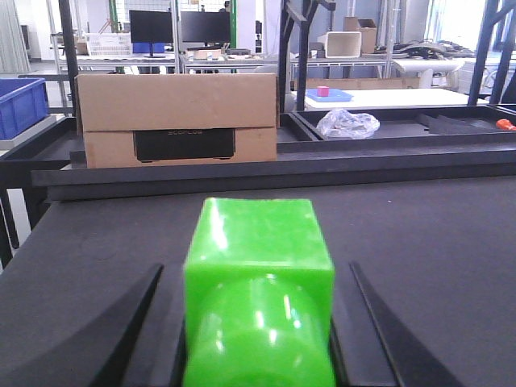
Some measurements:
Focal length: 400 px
After a quarter turn to the right, which edge would the cardboard box at column 140, row 120 be closer to, the top or bottom? Answer in JSON.
Answer: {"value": "top"}
Which side edge of the image is the cardboard box at column 140, row 120 not close to, left or right? Answer in JSON.
Answer: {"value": "right"}
